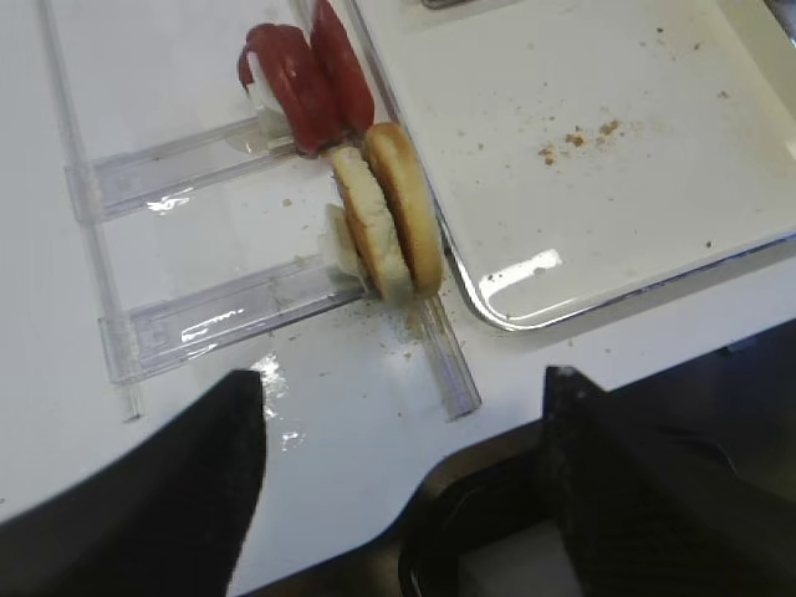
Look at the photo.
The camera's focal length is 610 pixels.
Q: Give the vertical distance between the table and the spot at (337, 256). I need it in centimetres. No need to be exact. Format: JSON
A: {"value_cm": 5}
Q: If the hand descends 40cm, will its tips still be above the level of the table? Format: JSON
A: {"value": false}
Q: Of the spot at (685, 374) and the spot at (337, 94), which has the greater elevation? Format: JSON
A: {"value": "spot at (337, 94)"}
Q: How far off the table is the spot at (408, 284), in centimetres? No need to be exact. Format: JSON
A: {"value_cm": 7}
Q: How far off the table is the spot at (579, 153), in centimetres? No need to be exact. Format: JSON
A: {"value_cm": 0}
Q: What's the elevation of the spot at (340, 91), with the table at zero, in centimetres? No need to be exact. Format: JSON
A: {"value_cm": 4}
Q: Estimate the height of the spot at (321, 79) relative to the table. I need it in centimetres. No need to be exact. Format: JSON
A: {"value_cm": 5}
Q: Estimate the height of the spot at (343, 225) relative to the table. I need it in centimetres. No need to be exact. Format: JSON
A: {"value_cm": 5}
